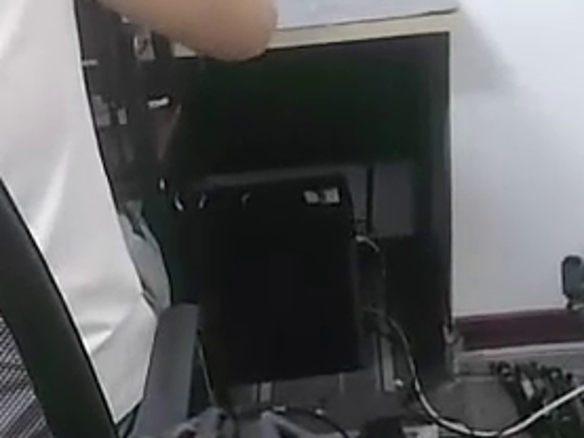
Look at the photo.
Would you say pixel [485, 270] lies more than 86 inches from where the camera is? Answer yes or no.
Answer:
No.
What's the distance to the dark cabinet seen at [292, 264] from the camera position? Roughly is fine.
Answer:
About 1.36 metres.
